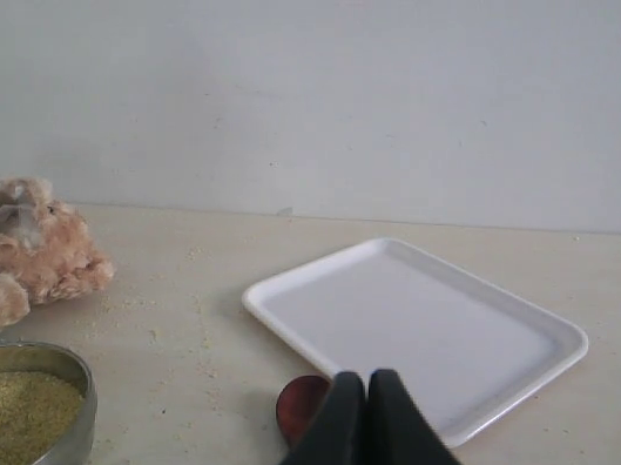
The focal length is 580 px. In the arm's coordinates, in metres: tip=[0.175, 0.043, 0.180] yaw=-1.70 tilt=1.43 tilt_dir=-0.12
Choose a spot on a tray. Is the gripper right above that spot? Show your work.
Tray: at (378, 304)
Where the gripper would land: below the picture
Gap right in the picture ≈ 0.006 m
Gap up in the picture ≈ 0.355 m
Picture right, in the arm's axes = (cos(yaw), sin(yaw)) = (cos(-1.70), sin(-1.70)) = (-0.129, -0.992)
Picture up, in the arm's axes = (-sin(yaw), cos(yaw)) = (0.992, -0.129)
Move = gap right × picture right + gap up × picture up = 0.006 × (-0.129, -0.992) + 0.355 × (0.992, -0.129) = (0.351, -0.052) m
New position = tip + move = (0.175, 0.043) + (0.351, -0.052) = (0.526, -0.009) m
Distance to move = √(0.351² + (-0.052)²) = 0.355 m
Lined up (within 0.02 m)? 0.355 ≥ 0.02, so no
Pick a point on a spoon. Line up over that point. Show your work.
Spoon: at (299, 399)
Where the gripper would land: below the picture
Gap right in the picture ≈ -0.050 m
Gap up in the picture ≈ 0.207 m
Picture right, in the arm's axes = (cos(yaw), sin(yaw)) = (cos(-1.70), sin(-1.70)) = (-0.129, -0.992)
Picture up, in the arm's axes = (-sin(yaw), cos(yaw)) = (0.992, -0.129)
Move = gap right × picture right + gap up × picture up = -0.050 × (-0.129, -0.992) + 0.207 × (0.992, -0.129) = (0.212, 0.023) m
New position = tip + move = (0.175, 0.043) + (0.212, 0.023) = (0.387, 0.066) m
Distance to move = √(0.212² + 0.023²) = 0.213 m
Lined up before the move (within 0.02 m)? 0.213 ≥ 0.02, so no
